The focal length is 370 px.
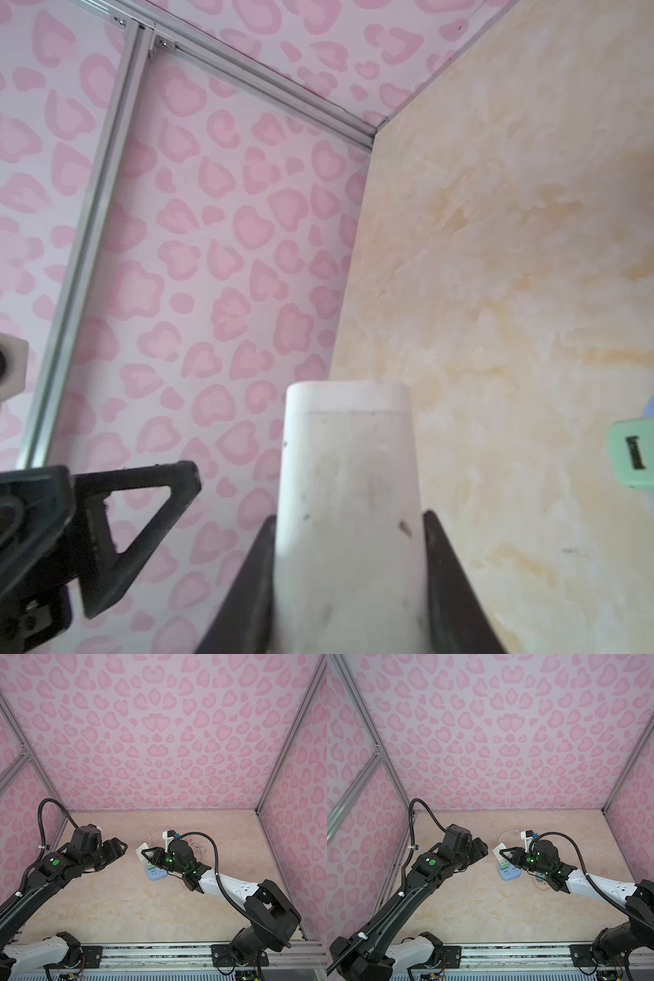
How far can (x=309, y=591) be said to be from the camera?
0.068 metres

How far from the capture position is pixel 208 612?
0.644m

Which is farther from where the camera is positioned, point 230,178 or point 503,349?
point 230,178

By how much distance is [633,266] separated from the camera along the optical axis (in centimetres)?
22.6

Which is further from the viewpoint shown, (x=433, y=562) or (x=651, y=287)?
(x=651, y=287)

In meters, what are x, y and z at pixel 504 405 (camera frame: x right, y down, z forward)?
(0.147, 0.060, 0.294)

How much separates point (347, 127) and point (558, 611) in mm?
710

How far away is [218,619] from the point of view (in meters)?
0.064

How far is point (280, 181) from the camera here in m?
0.680

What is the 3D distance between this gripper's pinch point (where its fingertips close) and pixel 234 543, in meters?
0.666

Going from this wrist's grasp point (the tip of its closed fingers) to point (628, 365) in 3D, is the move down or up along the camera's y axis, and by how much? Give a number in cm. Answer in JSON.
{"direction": "up", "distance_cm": 2.9}

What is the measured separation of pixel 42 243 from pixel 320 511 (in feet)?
2.114

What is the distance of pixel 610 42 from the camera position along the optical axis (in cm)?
27.3

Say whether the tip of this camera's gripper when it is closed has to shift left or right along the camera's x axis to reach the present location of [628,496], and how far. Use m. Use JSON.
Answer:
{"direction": "right", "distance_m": 0.172}

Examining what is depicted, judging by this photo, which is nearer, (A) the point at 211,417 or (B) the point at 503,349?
(B) the point at 503,349

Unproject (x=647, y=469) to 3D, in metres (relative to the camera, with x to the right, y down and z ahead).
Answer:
(0.128, 0.053, 0.138)

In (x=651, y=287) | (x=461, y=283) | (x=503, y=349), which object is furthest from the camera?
(x=461, y=283)

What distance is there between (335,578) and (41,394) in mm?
609

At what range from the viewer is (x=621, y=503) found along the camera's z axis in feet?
0.673

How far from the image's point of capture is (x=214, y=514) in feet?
2.124

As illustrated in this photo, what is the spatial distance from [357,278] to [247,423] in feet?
1.028

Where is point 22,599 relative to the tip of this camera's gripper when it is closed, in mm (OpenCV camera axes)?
(-146, 68, 84)

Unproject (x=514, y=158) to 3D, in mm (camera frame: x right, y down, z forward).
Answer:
(179, -150, 341)

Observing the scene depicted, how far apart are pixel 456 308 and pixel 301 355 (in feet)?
1.264

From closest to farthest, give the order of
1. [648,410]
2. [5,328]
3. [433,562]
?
[433,562] → [648,410] → [5,328]

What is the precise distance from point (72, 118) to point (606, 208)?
2.232ft

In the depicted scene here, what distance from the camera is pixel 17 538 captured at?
11.5 centimetres
